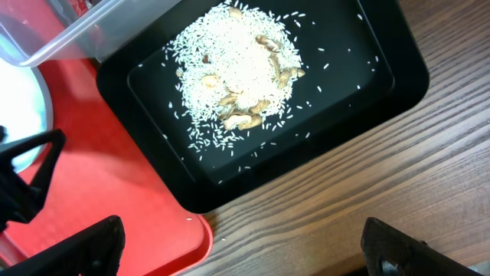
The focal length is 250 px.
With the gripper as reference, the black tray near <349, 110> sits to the right.
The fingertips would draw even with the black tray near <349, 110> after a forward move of 0.180 m.
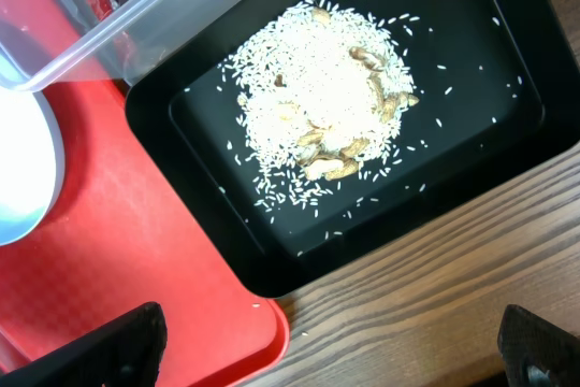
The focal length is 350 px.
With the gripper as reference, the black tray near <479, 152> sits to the right.
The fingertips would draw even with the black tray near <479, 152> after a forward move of 0.181 m.
